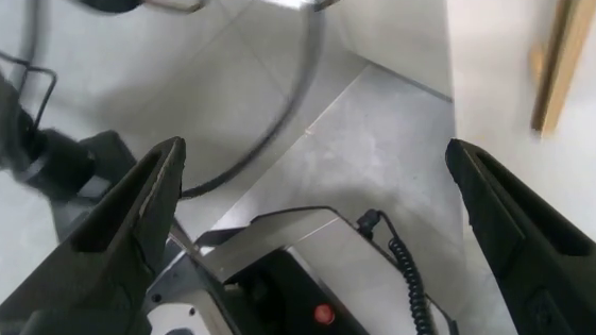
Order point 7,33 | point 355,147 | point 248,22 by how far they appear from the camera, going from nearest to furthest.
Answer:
point 7,33, point 248,22, point 355,147

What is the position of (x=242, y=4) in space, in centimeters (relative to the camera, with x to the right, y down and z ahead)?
(-10.4, -30.7, 64.3)

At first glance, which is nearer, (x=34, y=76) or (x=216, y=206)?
(x=34, y=76)

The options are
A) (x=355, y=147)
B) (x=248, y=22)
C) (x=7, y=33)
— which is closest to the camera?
(x=7, y=33)

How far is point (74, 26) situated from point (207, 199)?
50.2 centimetres

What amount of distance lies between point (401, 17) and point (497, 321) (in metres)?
0.553

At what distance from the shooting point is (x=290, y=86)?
0.832 m

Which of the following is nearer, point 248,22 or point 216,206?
point 248,22

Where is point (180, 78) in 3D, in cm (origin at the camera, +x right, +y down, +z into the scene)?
(-22.9, -17.3, 66.4)

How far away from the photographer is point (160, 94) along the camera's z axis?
0.660 m

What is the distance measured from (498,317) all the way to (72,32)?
852mm

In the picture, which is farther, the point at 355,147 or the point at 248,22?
the point at 355,147

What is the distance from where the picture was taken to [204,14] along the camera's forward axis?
2.016ft

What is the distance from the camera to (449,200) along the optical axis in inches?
29.13

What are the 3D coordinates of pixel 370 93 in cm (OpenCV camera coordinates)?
(19.4, -20.0, 92.8)

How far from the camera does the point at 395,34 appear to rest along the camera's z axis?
0.647 meters

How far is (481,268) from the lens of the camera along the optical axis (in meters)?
0.660

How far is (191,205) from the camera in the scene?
34.82 inches

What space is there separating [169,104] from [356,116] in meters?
0.481

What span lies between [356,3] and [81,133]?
0.565m

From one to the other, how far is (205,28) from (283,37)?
176 millimetres

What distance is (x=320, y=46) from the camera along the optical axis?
2.669 feet

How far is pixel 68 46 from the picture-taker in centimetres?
53.3
